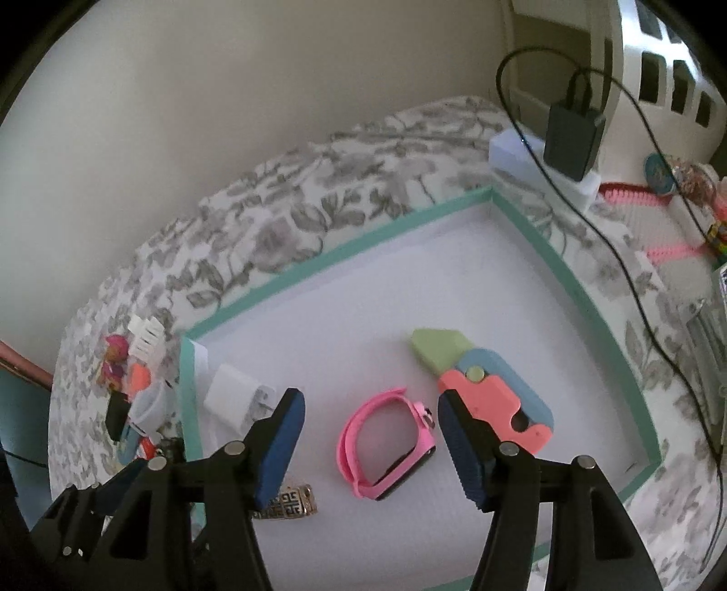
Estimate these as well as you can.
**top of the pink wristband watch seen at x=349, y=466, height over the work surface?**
0.024m.

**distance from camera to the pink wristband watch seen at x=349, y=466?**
0.146m.

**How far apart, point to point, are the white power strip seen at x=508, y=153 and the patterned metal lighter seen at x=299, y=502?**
0.331m.

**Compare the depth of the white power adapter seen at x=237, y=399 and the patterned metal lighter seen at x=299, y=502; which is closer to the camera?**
The patterned metal lighter.

